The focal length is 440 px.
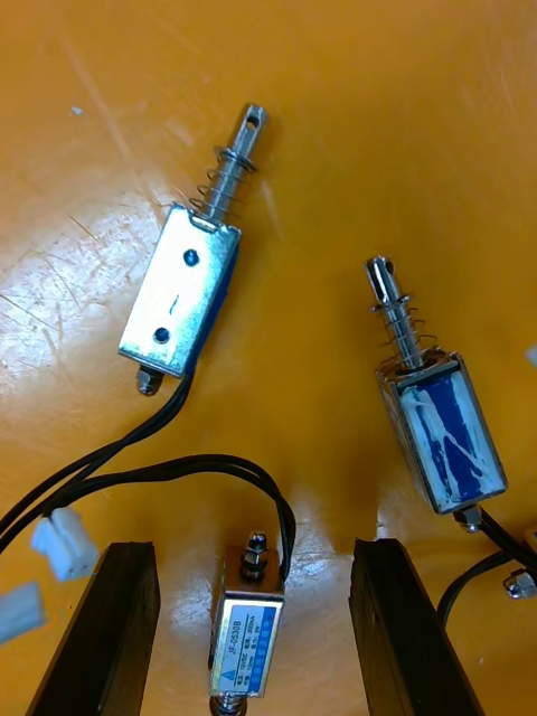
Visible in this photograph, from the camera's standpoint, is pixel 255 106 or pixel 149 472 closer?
pixel 255 106

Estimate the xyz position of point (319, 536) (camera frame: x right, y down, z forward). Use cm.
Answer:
(1.5, 4.7, 10.8)

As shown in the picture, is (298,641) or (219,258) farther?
(298,641)

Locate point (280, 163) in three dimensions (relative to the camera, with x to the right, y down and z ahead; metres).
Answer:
(0.005, -0.038, 0.090)

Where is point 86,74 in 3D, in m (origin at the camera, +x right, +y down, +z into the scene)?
(-0.034, -0.054, 0.086)

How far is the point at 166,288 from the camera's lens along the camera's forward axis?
0.080 m

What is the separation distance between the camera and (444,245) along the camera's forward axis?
0.307 feet

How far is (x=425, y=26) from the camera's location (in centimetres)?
8.5

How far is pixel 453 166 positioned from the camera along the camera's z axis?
0.296 feet

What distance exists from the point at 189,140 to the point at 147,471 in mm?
74

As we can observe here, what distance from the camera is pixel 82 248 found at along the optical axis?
3.65 inches

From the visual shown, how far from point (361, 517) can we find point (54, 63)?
0.120 meters

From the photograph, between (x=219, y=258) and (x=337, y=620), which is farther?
(x=337, y=620)

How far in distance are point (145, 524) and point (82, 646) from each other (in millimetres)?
35

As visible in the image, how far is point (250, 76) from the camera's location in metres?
0.086

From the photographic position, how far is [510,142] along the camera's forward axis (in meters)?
0.089

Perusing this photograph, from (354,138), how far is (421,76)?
0.017 m

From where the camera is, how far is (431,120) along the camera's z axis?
0.088 metres

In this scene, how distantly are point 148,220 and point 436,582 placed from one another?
11.3 cm

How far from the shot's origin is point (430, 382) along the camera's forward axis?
86mm

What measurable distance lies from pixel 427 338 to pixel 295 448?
0.128 feet
